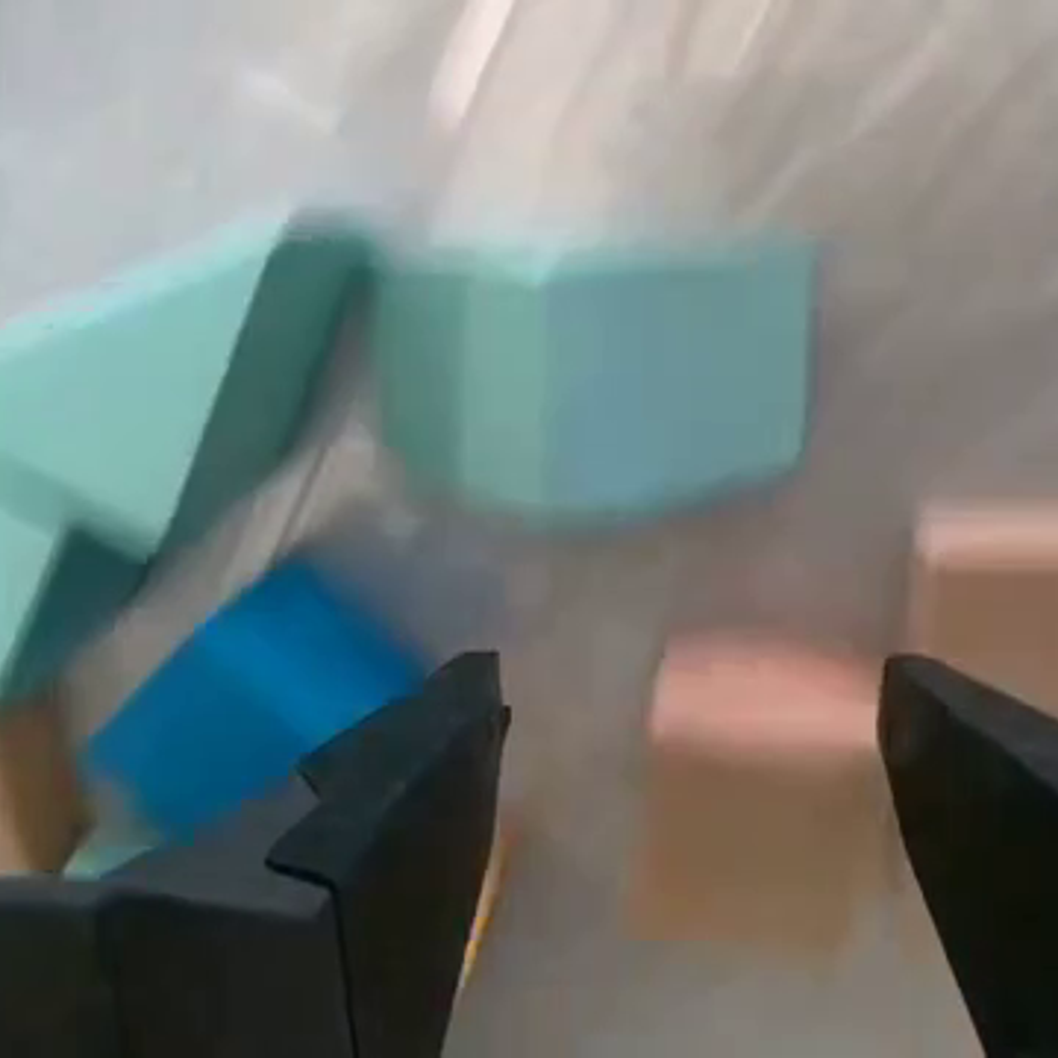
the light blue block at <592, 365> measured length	5.7 centimeters
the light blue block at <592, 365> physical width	3.1 centimeters
